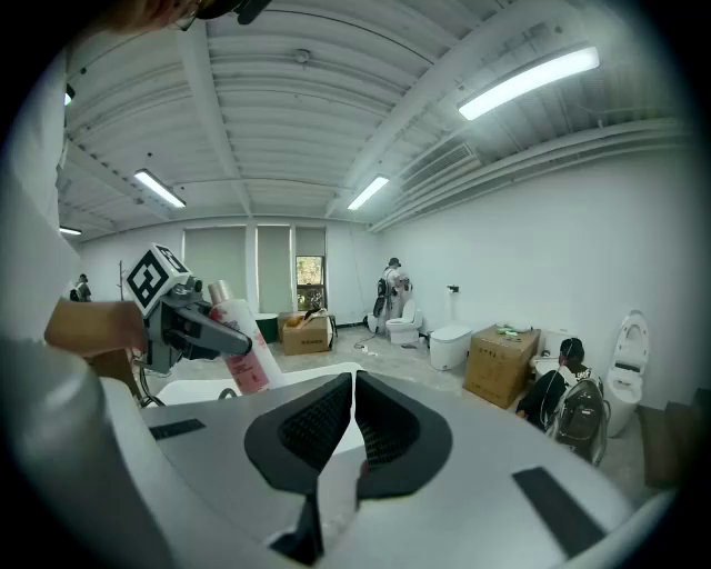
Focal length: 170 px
In the real scene, the point at column 200, row 259 and the point at column 234, row 287 are separated by 3.5 ft, point to point.
Measured from the camera, the closer of the point at column 308, row 279 and the point at column 432, row 167 is the point at column 432, row 167.
The point at column 276, row 223 appears at a camera distance of 12.1 ft.
The range from the camera to the point at column 234, row 287 is 11.1 ft.
From the lens, the point at column 200, row 259 is about 9.9 ft away.
Depth comparison of the point at column 436, row 273 and the point at column 304, row 209: the farther is the point at column 304, row 209.
From the point at column 436, row 273 to the point at column 308, row 279 it is 9.8 ft.
A straight line from the point at column 432, row 167 to the point at column 304, row 209 would be 9.4 ft long.
